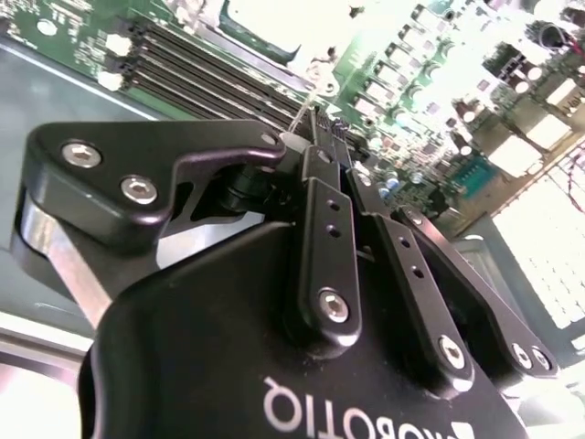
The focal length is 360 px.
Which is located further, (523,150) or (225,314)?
(523,150)

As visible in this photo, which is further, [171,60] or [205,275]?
[171,60]

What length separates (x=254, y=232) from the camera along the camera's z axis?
0.091m

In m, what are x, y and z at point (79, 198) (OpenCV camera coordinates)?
(-0.041, -0.004, 0.070)

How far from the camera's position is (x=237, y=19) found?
0.176 m

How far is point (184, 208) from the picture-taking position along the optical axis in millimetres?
101

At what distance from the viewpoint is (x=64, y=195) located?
7.0cm

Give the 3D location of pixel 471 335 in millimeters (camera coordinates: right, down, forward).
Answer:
(51, 33, 101)

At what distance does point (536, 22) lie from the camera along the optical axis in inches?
7.05

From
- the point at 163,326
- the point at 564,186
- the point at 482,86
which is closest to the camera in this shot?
the point at 163,326

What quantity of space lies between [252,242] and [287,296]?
18 mm

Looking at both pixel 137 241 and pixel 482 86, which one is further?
pixel 482 86

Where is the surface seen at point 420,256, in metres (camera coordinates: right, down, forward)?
(0.037, 0.011, 0.103)

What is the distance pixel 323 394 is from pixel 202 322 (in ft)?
0.080

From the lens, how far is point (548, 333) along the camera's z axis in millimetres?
157

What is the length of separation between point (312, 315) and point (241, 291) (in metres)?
0.015

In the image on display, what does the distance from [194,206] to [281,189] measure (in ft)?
0.103

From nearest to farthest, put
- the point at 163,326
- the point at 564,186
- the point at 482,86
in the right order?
the point at 163,326
the point at 564,186
the point at 482,86

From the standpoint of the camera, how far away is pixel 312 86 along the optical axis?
0.202 metres

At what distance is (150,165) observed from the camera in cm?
8.3

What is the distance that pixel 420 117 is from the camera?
0.700 feet

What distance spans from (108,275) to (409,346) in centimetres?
6.4

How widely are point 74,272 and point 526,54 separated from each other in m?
0.224
